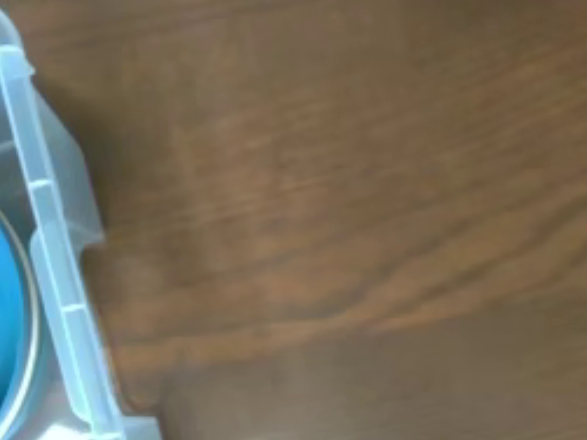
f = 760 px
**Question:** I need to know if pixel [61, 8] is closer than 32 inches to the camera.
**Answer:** yes

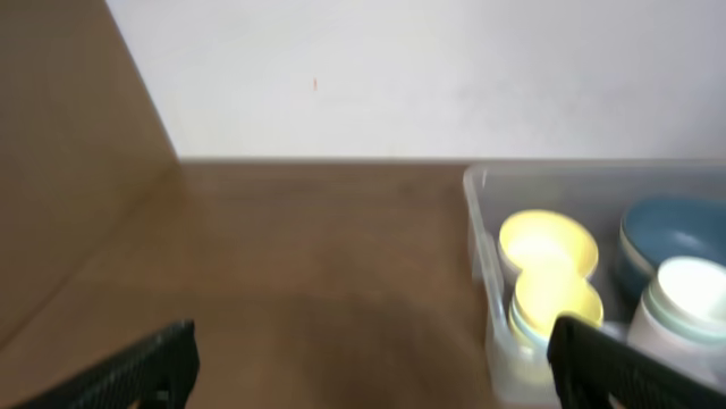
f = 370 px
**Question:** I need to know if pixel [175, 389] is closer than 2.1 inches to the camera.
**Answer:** no

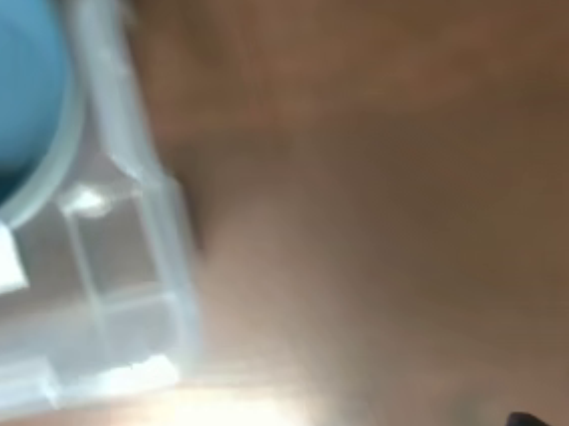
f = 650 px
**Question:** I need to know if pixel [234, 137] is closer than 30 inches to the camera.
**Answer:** yes

